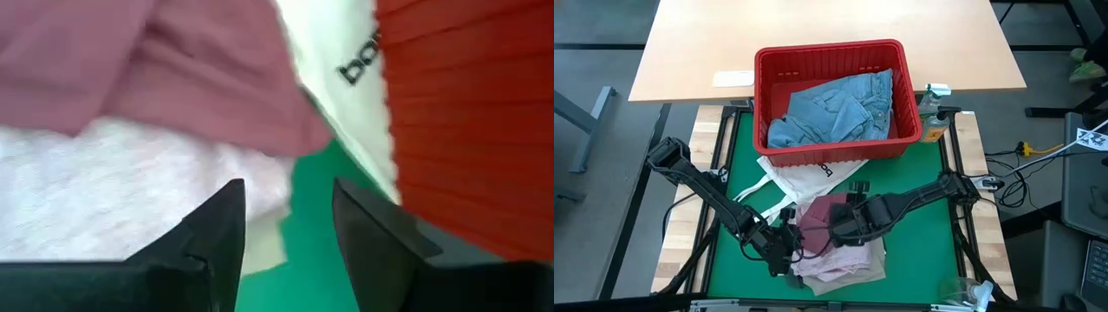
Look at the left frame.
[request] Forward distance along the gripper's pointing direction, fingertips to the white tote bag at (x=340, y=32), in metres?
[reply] About 0.265 metres.
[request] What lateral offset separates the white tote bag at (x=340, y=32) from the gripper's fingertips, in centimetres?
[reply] Right by 7.5 centimetres.
